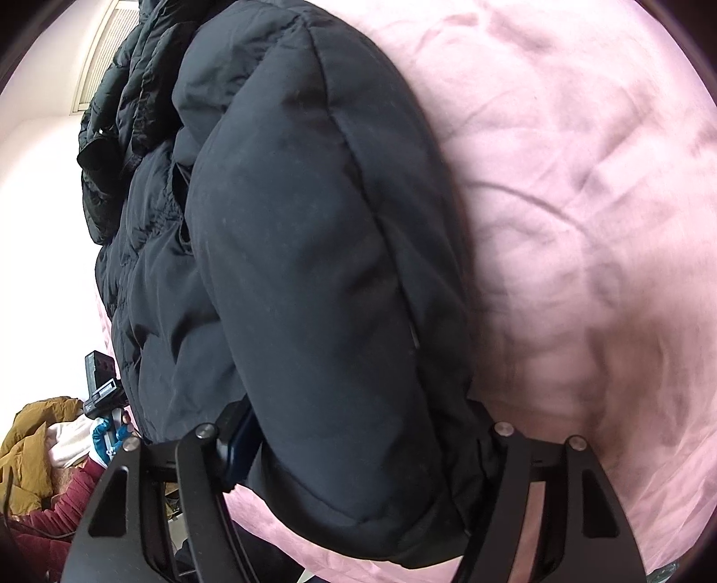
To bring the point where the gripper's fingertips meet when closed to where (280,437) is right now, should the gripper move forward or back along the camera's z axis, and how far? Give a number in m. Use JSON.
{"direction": "back", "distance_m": 0.056}

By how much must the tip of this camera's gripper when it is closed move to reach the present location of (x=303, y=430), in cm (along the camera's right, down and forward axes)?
(-1.6, -0.1, -6.1)

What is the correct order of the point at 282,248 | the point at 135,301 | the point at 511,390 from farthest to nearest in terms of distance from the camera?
the point at 135,301 → the point at 511,390 → the point at 282,248

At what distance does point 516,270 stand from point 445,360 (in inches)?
2.00

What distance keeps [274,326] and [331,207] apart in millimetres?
33

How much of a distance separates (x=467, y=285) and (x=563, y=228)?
0.162 ft

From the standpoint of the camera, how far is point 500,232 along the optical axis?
0.099 meters

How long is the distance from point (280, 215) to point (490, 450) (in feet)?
0.303

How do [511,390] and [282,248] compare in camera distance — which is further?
[511,390]

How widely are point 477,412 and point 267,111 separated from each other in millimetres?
120

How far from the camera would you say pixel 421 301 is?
0.248 ft

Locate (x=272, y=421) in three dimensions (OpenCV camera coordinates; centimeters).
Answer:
(-2.5, 3.6, 7.3)

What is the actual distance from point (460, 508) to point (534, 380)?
2.62 inches

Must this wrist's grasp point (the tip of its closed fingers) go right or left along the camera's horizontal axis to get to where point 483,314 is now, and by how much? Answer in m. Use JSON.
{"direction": "right", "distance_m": 0.053}

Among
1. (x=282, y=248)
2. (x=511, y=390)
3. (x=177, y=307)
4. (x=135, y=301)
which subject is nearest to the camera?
(x=282, y=248)

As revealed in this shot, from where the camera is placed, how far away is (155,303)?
0.491 feet

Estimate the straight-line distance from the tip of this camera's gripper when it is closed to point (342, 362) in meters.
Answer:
0.067

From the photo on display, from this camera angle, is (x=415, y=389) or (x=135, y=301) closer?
(x=415, y=389)

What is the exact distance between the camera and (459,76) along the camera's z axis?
0.286 ft

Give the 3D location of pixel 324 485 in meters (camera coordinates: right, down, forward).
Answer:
(-0.009, 0.052, 0.065)

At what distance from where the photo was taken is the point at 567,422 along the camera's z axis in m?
0.094

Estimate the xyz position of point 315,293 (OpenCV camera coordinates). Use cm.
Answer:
(-1.0, -0.2, 6.4)

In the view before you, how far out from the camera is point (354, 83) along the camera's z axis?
73 millimetres

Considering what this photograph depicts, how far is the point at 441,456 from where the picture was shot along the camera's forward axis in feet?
0.240

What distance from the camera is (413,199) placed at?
0.254 ft

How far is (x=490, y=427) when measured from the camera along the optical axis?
0.254 feet

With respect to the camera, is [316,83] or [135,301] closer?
[316,83]
